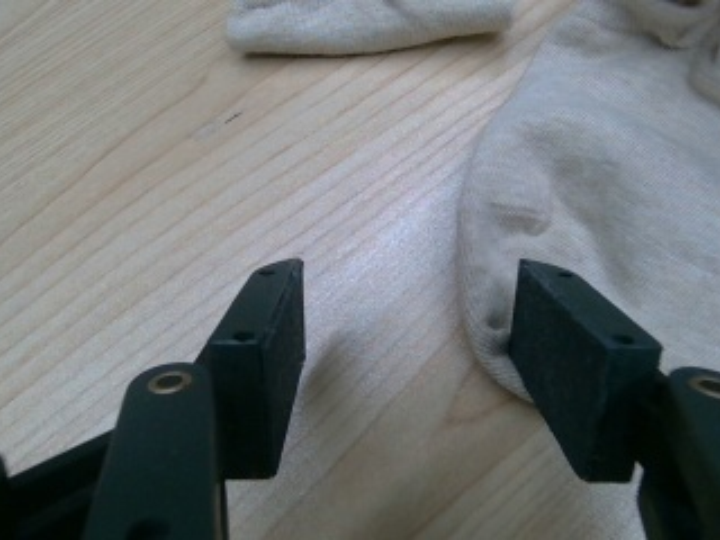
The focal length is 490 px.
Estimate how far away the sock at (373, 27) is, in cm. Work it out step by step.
Physical span: about 8.2 cm
Opposite edges: (228, 27), (505, 27)
Span in pixels = 505 - 228 = 277 px
Depth = focal length * physical span / span in pixels = 490 * 8.2 / 277 = 14.5 cm
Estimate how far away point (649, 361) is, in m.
0.06
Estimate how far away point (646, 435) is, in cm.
6.5
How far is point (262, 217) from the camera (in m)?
0.13
